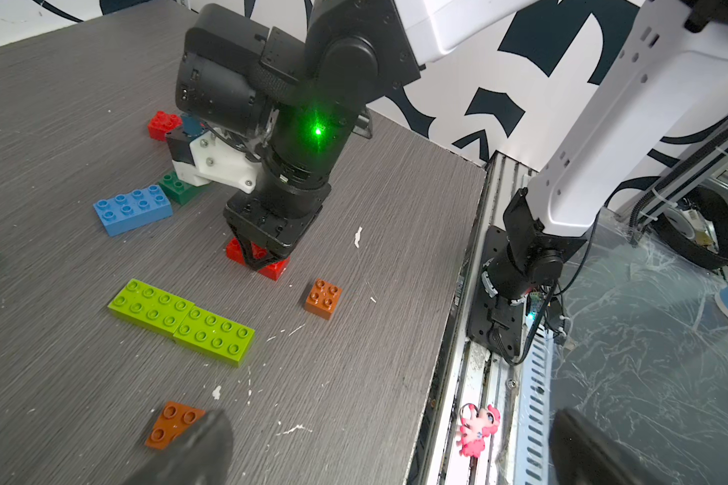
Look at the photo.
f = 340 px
In the camera's frame, what displacement brings the blue brick at 141,207 to where the orange-brown brick at 178,415 is? Give left/right, up/down and forward/back. In cm, please.
9.8 to the right / 17.0 down / 9.3 back
Should the robot move its gripper left or right to line up with the lime brick at 141,305?
left
vertically in the picture, does the orange-brown brick at 178,415 go down or up to reach the lime brick at 141,305?
up
